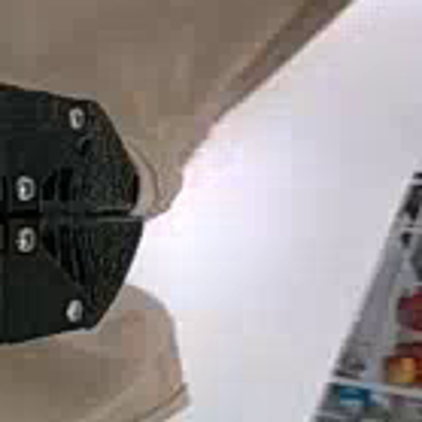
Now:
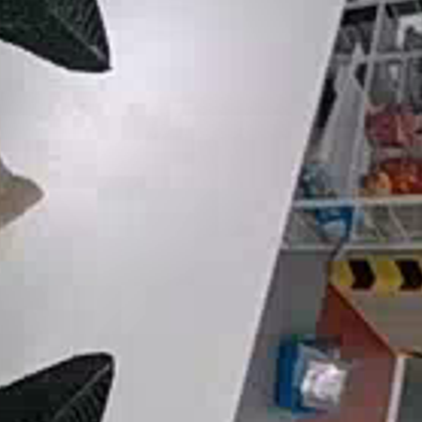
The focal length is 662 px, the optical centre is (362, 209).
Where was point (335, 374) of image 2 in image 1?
out of view
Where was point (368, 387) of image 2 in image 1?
out of view
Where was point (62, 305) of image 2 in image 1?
out of view
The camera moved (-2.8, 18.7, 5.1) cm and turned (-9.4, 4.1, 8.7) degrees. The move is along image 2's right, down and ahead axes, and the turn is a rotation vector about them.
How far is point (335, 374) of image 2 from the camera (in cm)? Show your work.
Match in image 1: out of view, so can't triangulate
Depth by eye: about 211.6 cm
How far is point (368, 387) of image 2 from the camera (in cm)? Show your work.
Match in image 1: out of view, so can't triangulate
Depth by eye: about 281.9 cm
